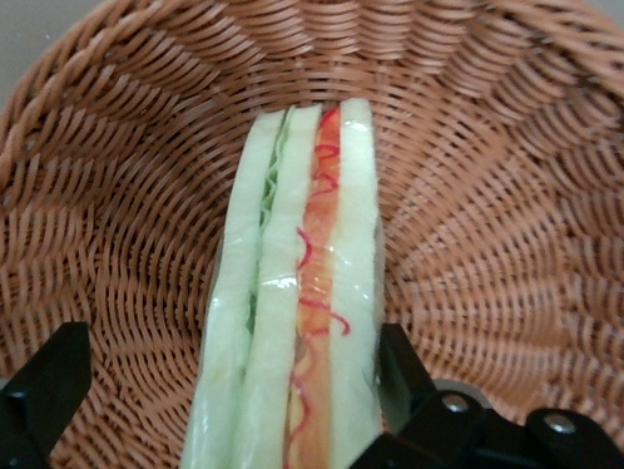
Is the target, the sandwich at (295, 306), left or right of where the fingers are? right
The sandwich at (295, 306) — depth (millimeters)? 145
